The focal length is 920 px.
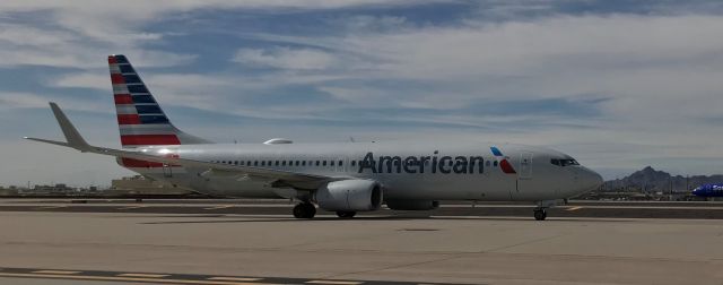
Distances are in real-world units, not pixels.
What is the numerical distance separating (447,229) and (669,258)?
1212 centimetres

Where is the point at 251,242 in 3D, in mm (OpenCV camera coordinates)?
(-2882, 2616, 24078)

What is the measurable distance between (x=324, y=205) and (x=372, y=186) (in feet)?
7.88

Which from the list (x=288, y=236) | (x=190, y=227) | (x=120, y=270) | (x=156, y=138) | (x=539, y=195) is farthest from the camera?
(x=156, y=138)

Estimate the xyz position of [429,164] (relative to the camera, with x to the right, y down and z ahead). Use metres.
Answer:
(3.12, 1.01, 42.00)

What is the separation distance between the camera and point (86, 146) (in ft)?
134

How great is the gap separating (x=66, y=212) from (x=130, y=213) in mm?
4472

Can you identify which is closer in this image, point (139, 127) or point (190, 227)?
point (190, 227)

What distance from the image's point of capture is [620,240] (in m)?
24.5

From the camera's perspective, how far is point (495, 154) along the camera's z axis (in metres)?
40.8

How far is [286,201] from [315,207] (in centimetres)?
2532

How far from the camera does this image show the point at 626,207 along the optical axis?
56.7 metres

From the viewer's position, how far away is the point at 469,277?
15133mm

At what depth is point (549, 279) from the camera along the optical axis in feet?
48.6

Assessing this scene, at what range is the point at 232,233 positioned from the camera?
28.4 metres

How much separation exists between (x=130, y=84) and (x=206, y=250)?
106 ft

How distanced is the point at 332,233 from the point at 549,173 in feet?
48.0

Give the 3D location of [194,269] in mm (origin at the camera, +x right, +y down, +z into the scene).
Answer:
(-2976, 2270, 16438)

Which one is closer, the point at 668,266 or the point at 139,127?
the point at 668,266

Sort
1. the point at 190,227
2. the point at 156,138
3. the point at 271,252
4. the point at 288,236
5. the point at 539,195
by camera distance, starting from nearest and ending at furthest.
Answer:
the point at 271,252 → the point at 288,236 → the point at 190,227 → the point at 539,195 → the point at 156,138

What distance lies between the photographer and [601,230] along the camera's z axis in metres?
29.7

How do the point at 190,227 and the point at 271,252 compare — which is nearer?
the point at 271,252

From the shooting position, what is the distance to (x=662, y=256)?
19.4 metres
